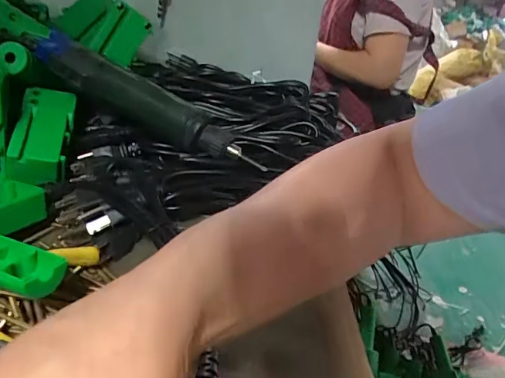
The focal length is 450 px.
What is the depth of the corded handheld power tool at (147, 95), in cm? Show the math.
Opposite edges: (37, 42), (241, 156)
True size across the line of sight ≈ 23.0 cm
Size in the image = sqrt((241 - 37)^2 + (156 - 42)^2) = 234 px
Distance from the camera = focal length * true size / size in the image = 450 * 23.0 / 234 = 44.2 cm
